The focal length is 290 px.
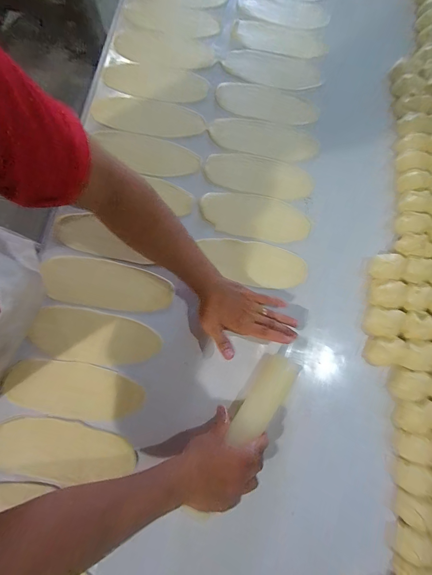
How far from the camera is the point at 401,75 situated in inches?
26.05

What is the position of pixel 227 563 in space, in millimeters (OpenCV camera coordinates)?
(23, 552, 587)

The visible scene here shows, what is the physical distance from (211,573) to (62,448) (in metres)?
0.396

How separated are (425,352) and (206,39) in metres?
0.822

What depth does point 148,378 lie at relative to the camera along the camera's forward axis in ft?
1.653

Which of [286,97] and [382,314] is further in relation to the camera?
[286,97]

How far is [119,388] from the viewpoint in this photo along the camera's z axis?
1.622 ft

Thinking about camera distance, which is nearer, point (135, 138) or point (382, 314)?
point (382, 314)

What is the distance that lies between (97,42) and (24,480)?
2.122m

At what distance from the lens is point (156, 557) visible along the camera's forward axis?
59.4cm

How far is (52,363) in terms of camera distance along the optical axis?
49.3 cm

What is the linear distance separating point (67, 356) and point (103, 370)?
6.6 centimetres

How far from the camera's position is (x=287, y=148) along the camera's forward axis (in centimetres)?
62.3

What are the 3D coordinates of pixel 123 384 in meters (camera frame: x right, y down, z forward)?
(-0.157, 0.164, 0.497)

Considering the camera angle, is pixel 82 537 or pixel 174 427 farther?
pixel 174 427

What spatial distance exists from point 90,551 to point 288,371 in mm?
350

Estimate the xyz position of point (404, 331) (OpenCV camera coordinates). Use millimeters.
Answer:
(335, 79, 524)

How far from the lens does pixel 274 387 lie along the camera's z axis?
49.9cm

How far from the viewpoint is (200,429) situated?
18.79 inches

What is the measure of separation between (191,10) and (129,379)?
87.7cm

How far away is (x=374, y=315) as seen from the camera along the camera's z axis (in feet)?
1.755

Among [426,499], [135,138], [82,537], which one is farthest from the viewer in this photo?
[135,138]

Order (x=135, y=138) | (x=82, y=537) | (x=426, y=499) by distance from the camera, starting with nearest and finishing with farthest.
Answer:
1. (x=82, y=537)
2. (x=426, y=499)
3. (x=135, y=138)
